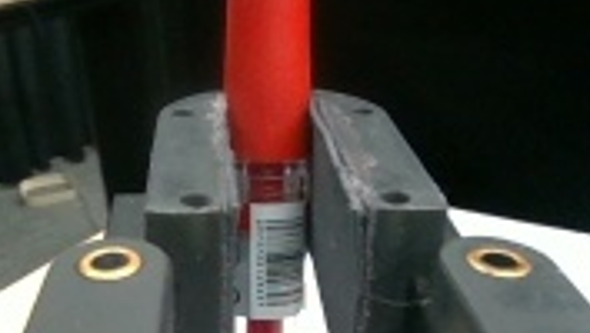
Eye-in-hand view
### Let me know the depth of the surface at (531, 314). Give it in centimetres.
7.1 cm

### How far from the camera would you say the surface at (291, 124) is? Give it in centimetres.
10.0 cm

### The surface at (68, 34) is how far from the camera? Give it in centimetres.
236.5 cm

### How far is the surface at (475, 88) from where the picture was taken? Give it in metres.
0.981 m

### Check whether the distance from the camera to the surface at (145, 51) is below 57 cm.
Nope

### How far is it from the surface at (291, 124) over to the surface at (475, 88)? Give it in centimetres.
91.7 cm

